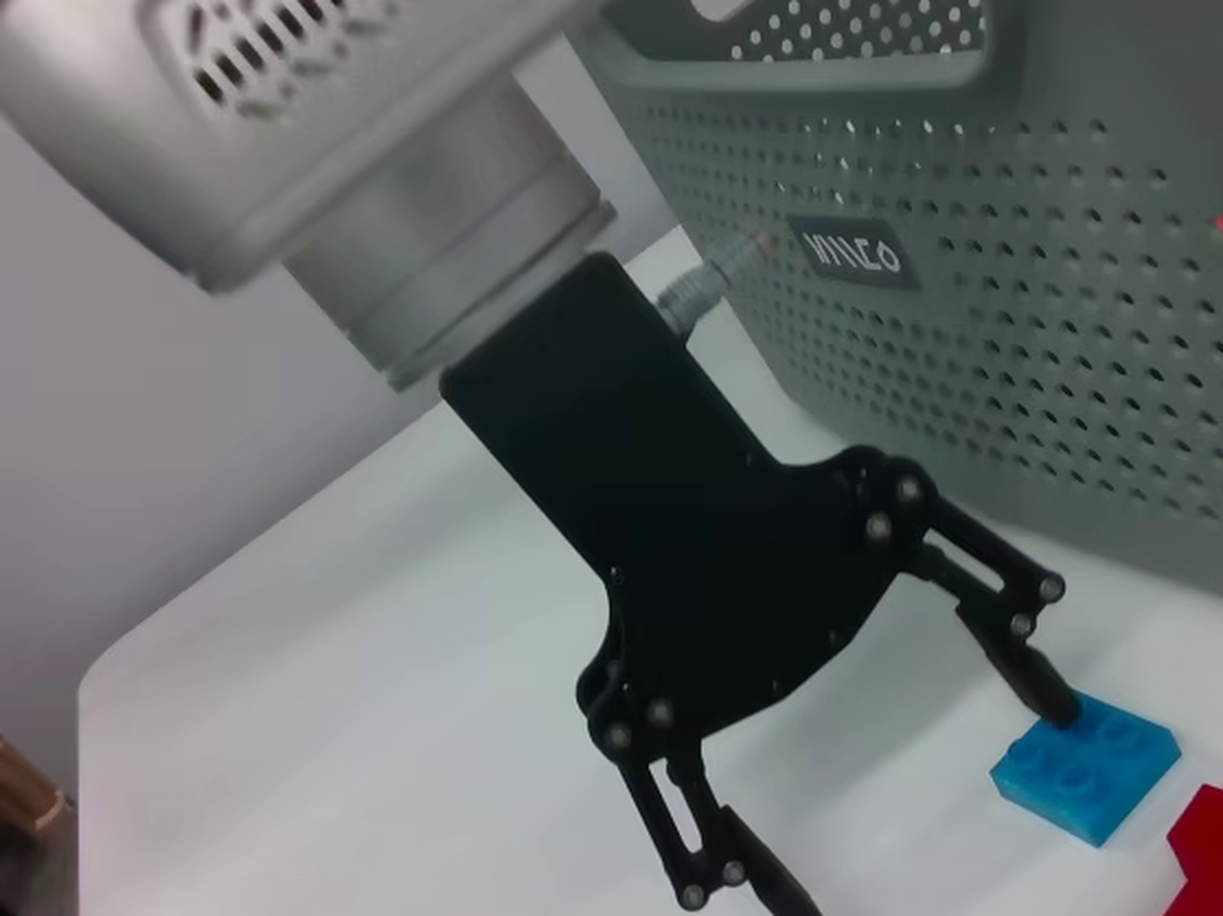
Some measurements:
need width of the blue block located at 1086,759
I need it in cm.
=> 3.1 cm
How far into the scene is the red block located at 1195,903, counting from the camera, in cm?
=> 26.8 cm
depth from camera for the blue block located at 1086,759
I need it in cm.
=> 31.2 cm
